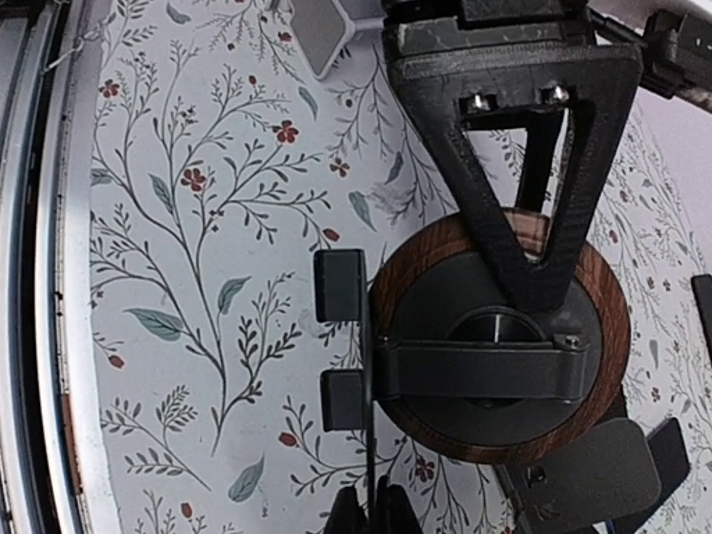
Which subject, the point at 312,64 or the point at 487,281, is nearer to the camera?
the point at 487,281

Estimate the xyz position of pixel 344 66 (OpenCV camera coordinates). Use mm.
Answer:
(-10, -166, 369)

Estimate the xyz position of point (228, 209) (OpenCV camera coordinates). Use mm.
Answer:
(-79, -36, 285)

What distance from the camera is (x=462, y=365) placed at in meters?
0.133

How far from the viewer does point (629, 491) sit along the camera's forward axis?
0.240m

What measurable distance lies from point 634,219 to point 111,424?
542 mm

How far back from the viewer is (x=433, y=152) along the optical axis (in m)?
0.118

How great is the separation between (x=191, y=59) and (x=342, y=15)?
0.374ft

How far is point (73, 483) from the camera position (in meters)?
0.202

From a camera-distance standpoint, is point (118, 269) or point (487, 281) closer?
point (487, 281)

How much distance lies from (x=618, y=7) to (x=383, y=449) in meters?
0.258

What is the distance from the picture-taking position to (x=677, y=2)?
115mm

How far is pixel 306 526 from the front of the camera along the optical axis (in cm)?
23.9

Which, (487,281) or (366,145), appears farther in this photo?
(366,145)

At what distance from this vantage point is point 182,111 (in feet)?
0.962

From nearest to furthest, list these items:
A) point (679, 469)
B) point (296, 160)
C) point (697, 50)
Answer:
point (697, 50) → point (296, 160) → point (679, 469)

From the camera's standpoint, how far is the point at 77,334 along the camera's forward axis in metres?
0.225

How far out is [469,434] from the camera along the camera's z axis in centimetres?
15.3

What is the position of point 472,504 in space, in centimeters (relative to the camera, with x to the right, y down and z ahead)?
(7.7, 15.9, 28.4)

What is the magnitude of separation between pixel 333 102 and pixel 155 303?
202mm

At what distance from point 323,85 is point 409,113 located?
0.263m

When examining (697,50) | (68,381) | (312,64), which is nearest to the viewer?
(697,50)

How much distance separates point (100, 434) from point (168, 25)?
0.288 metres
